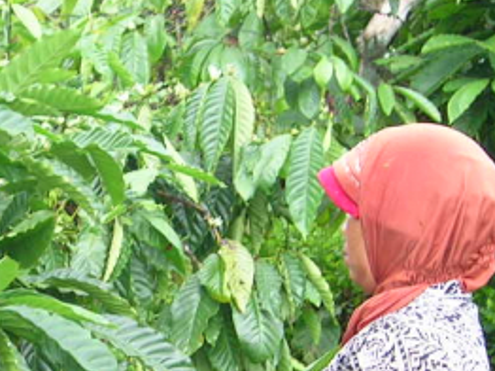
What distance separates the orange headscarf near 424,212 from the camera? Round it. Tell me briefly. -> 2.6 m, roughly.
